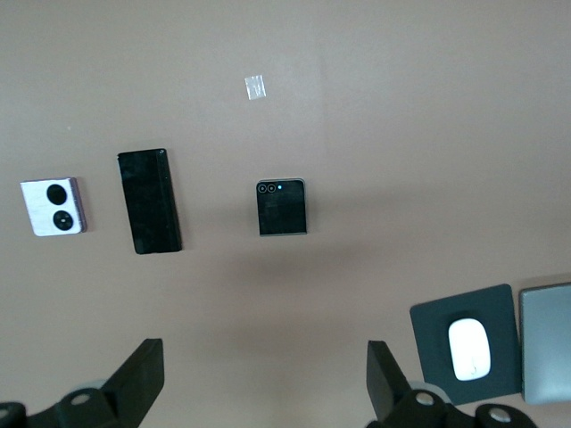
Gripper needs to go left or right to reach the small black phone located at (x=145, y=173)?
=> Relative to the gripper, the small black phone located at (x=145, y=173) is on the left.
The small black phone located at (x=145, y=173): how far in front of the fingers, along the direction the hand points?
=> Counting only the direction the gripper points, the small black phone located at (x=145, y=173) is ahead of the jaw tips by 0.35 m.
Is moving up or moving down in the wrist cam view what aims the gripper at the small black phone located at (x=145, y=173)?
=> In this camera frame, the fingers aim at the small black phone located at (x=145, y=173) once they move up.
